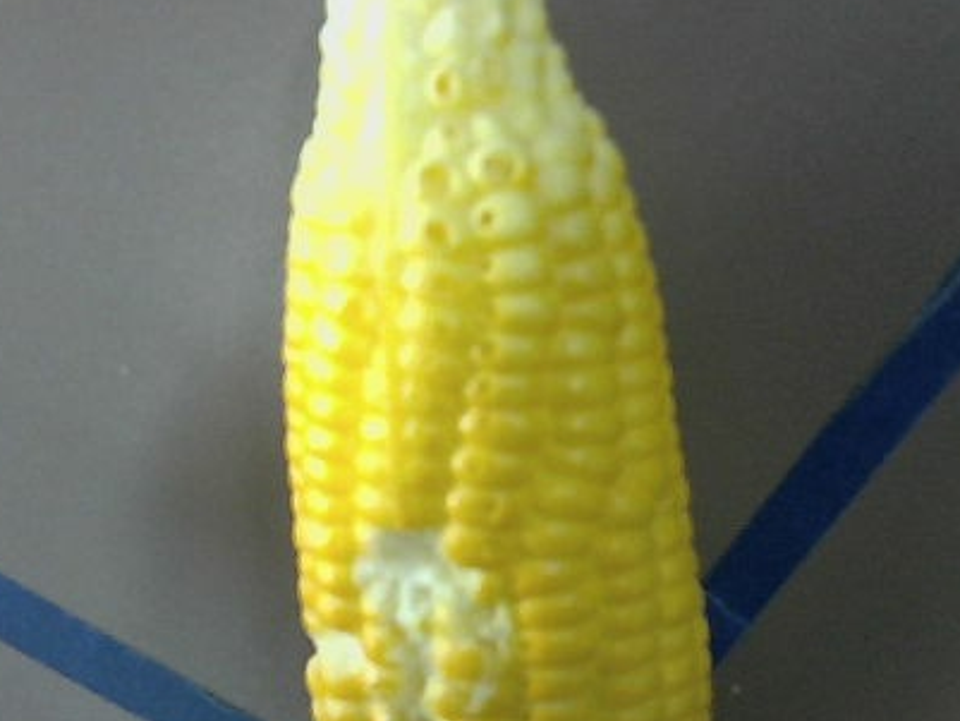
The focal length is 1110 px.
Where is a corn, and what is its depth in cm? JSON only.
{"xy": [511, 679], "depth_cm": 11.5}
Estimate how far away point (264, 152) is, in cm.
14.7
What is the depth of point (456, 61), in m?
0.11
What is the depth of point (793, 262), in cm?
14.9
